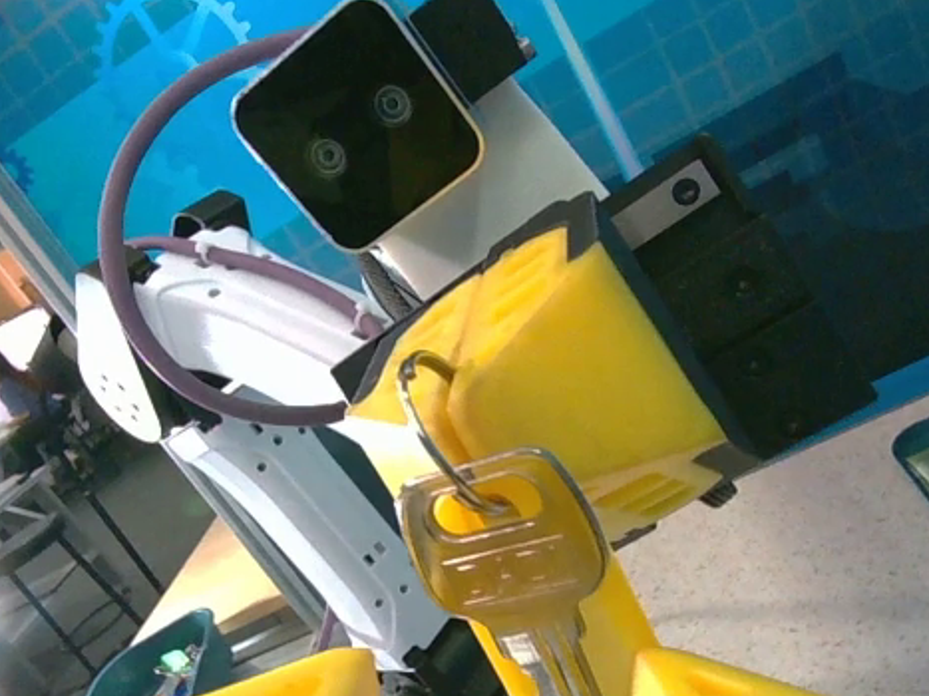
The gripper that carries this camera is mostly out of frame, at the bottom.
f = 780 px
Question: According to the camera on the gripper, do we move up or down to point at the key?
Answer: up

